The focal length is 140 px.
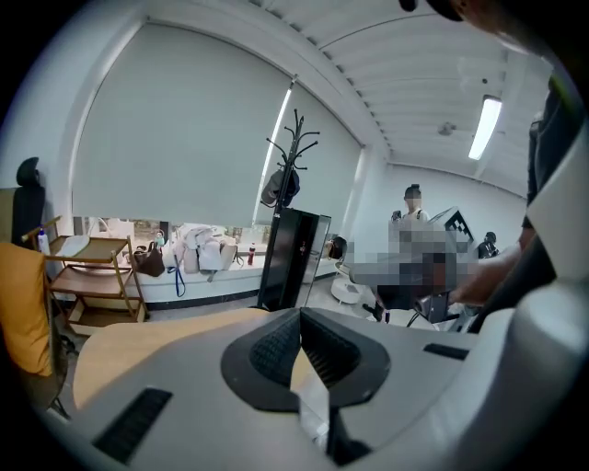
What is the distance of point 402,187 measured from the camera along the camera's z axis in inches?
98.99

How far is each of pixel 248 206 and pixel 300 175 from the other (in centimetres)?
72.1

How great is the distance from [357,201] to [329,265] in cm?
126.5

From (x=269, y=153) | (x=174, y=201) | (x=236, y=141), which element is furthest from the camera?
(x=269, y=153)

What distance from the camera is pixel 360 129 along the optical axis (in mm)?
1811

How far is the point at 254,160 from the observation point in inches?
47.33

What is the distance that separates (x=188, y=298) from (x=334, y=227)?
2254 mm

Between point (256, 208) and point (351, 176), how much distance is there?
71.06 inches

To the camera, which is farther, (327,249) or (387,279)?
(327,249)

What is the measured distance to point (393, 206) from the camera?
8.755ft

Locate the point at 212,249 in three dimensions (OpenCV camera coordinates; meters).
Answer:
(-0.702, 0.101, 1.042)

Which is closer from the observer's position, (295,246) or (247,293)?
(295,246)

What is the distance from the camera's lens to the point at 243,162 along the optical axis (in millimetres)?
1144

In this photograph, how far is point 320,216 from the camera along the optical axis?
3.277 ft

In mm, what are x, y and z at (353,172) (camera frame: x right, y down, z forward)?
(1022, -1178, 2272)

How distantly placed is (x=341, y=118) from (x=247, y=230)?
2.121 metres

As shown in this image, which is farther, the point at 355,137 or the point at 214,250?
the point at 355,137

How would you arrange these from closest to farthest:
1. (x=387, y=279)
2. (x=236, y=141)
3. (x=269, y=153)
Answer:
(x=387, y=279)
(x=236, y=141)
(x=269, y=153)

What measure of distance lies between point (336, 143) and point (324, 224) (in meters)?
1.455

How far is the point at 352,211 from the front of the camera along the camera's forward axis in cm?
241.2

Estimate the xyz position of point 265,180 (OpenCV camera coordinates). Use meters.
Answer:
(-0.323, -0.584, 1.345)

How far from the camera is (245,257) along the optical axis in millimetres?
1471

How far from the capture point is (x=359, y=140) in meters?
2.056
